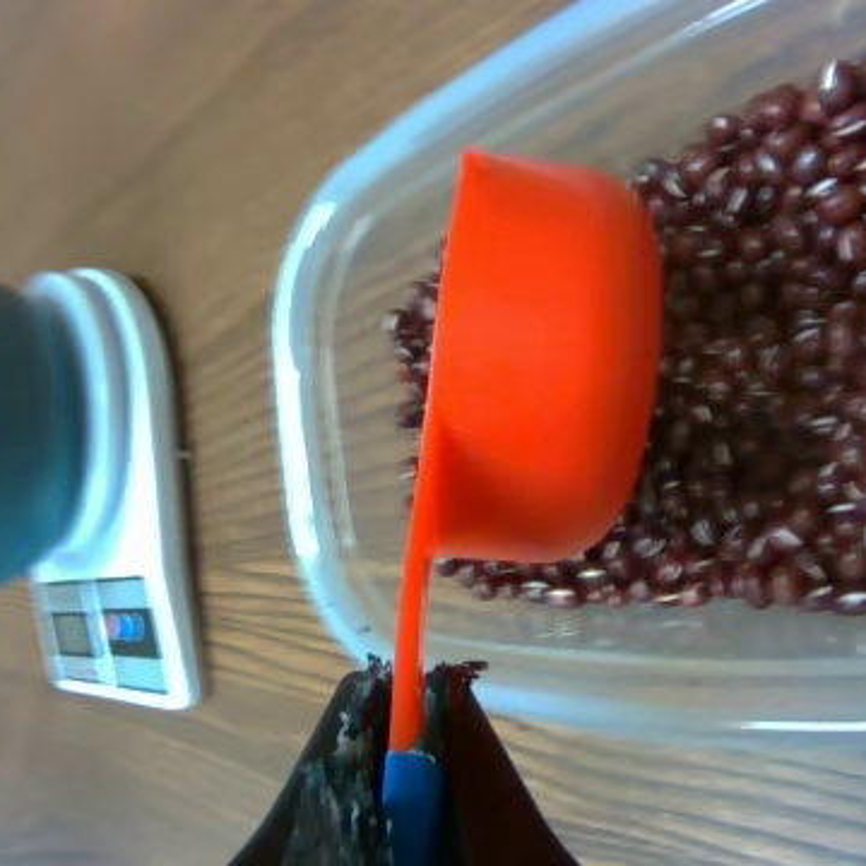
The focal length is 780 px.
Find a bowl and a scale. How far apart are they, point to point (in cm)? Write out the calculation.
Bowl: pixel (595, 95), depth ≈ 13.8 cm
Scale: pixel (114, 602), depth ≈ 38.1 cm
Gap across the image ≈ 23.3 cm
Depth gap = 38.1 - 13.8 = 24.3 cm
Total distance = √(gap across the image² + depth gap²) = √(23.3² + 24.3²) = 33.7 cm
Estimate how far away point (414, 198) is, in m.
0.171
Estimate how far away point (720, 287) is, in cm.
15.5
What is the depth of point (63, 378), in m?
0.348
